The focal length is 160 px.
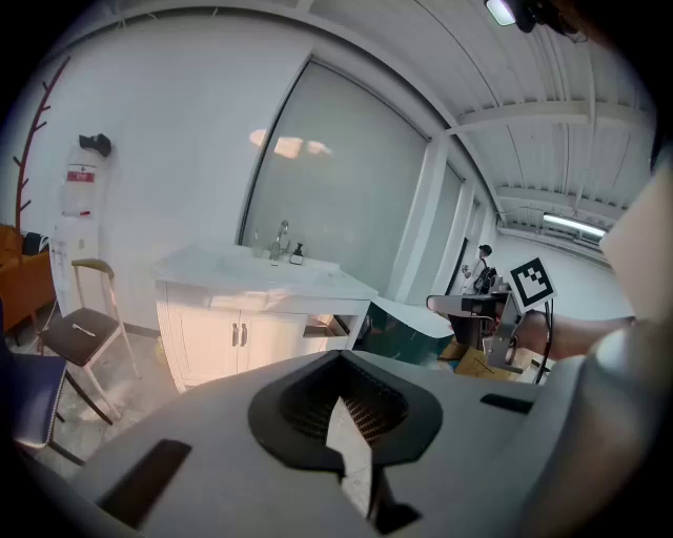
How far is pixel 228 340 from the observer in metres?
0.566

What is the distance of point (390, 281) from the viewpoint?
5.779 feet

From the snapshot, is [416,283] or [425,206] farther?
[416,283]

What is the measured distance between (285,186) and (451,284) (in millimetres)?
2744

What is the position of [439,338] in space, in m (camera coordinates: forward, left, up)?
(0.999, -0.752, -0.520)

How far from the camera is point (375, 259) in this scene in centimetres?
159.3

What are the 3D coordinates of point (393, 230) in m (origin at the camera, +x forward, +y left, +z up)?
(1.602, -0.600, 0.403)

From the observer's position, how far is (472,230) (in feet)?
7.733

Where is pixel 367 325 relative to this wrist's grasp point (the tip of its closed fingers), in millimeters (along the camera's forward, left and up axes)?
(1095, -233, -396)

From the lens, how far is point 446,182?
178.3cm

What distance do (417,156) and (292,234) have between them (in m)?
1.675

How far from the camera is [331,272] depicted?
1.113 metres

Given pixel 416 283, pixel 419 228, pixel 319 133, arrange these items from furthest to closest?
pixel 416 283, pixel 419 228, pixel 319 133

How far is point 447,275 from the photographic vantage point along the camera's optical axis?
2.095m

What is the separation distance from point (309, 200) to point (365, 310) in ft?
2.937

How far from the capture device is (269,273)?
0.919 m

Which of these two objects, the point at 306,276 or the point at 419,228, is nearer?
the point at 306,276

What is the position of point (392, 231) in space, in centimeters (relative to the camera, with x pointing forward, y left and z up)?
(159.9, -58.7, 39.1)

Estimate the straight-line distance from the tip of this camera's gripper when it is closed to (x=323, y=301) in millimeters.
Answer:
615

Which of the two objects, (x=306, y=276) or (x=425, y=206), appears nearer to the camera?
(x=306, y=276)

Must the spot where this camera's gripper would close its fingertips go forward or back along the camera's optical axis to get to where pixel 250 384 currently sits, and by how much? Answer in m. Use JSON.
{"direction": "back", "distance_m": 0.049}

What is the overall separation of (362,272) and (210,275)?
1.293m

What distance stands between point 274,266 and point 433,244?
6.582 ft

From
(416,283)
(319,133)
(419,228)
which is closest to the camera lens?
(319,133)

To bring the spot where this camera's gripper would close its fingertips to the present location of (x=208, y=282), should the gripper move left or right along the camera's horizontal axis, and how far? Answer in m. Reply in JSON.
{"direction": "left", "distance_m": 0.453}

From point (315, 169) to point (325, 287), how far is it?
3.113 ft

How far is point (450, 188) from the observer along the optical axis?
185.2 centimetres
